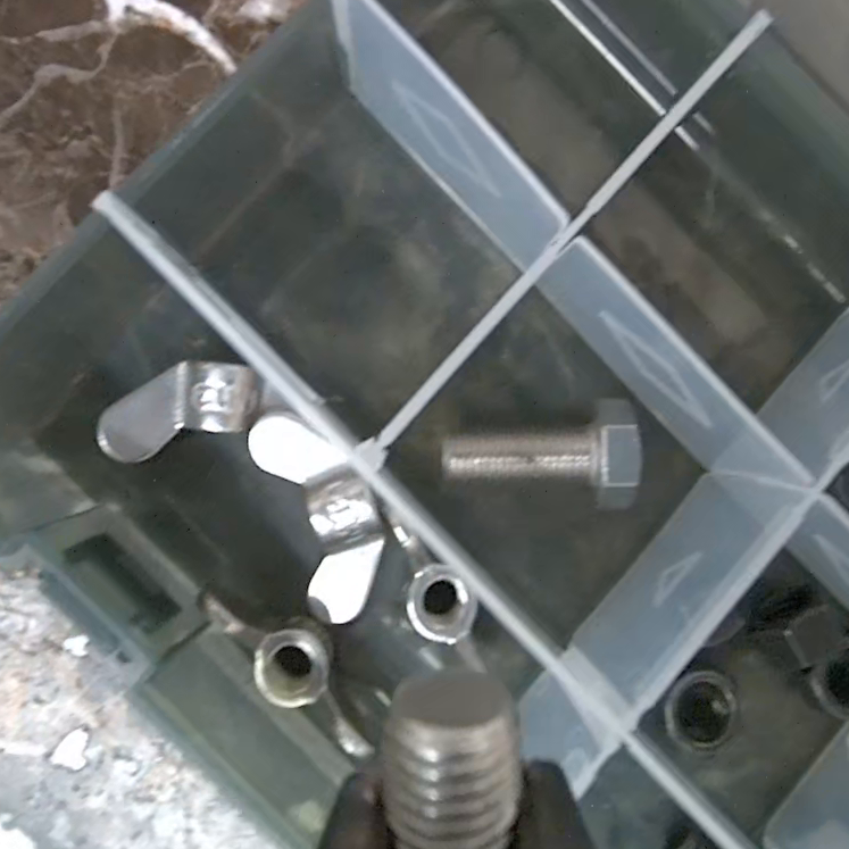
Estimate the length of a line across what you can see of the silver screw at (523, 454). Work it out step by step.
Real size: about 5.1 cm
Endpoints: (442, 454), (641, 454)
Apparent size = 641 - 442 = 199 px
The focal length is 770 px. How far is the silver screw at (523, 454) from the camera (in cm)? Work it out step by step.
Distance from the camera = focal length * real size / apparent size = 770 * 5.1 / 199 = 19.7 cm
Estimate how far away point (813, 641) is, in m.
0.20
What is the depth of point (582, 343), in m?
0.22
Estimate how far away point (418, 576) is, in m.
0.19
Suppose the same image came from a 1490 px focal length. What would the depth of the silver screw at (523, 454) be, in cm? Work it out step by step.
Distance from the camera = focal length * real size / apparent size = 1490 * 5.1 / 199 = 38.2 cm
